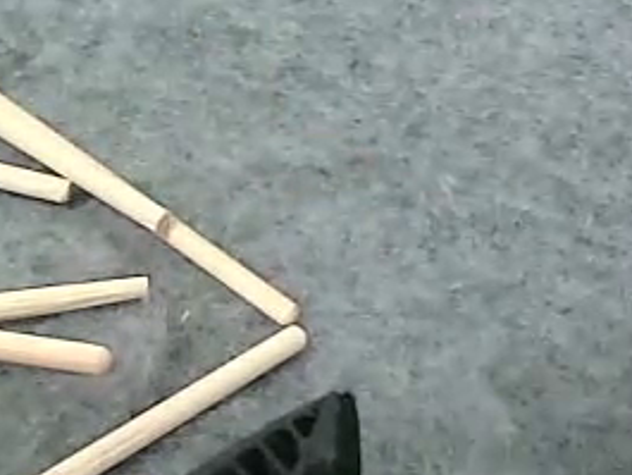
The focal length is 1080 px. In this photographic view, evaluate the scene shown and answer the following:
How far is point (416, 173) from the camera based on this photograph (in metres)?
0.234

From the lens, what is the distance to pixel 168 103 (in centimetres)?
23.8

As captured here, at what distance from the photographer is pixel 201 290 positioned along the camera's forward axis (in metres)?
0.220

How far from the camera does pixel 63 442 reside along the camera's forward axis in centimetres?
20.0

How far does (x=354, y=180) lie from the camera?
0.763ft

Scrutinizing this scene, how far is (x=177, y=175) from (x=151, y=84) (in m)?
0.024

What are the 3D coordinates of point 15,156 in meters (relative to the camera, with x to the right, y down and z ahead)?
(-0.063, -0.017, 0.234)

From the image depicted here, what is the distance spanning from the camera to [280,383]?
20.7cm

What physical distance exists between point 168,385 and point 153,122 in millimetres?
60

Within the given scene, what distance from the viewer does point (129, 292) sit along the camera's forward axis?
0.216 metres

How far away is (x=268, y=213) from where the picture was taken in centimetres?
22.8

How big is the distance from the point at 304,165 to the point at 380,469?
68 mm

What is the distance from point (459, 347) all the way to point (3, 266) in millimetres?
91

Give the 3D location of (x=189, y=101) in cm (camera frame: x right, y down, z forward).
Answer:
(-2.8, -3.0, 23.9)

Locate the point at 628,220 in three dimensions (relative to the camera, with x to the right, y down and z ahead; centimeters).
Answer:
(6.8, -0.4, 23.1)

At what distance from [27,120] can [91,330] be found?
0.167ft

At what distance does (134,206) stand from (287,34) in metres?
0.057

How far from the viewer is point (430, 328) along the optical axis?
0.708 feet
